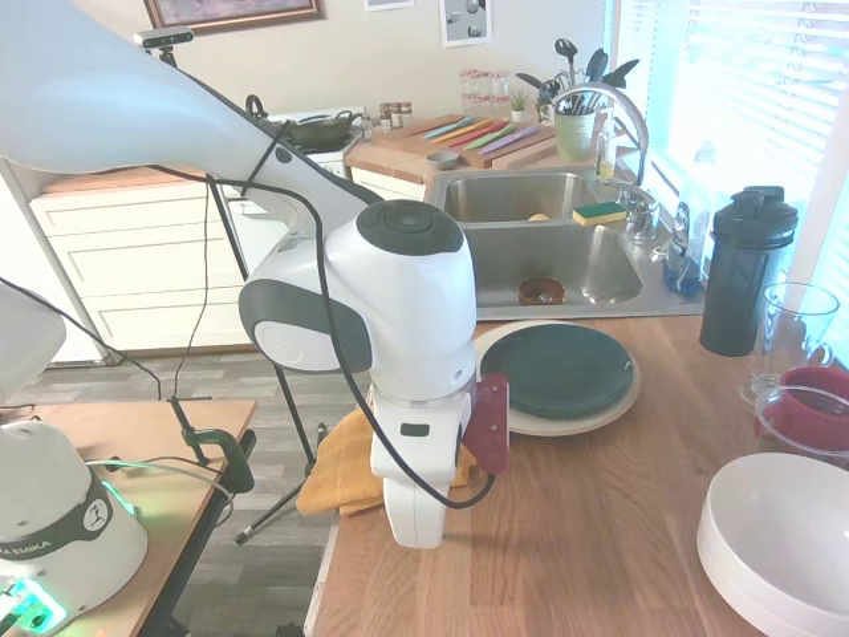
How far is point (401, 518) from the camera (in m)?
0.396
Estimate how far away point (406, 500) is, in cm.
38.8
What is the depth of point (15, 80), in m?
0.297
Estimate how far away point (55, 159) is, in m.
0.338
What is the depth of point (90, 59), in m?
0.319
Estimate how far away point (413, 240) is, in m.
0.323
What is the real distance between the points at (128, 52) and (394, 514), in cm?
37.7
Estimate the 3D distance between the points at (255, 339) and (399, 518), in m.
0.176
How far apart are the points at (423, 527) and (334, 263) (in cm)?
21.4
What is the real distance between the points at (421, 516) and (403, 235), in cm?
21.5
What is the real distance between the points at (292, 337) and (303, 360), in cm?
2.1
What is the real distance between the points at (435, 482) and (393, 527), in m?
0.055
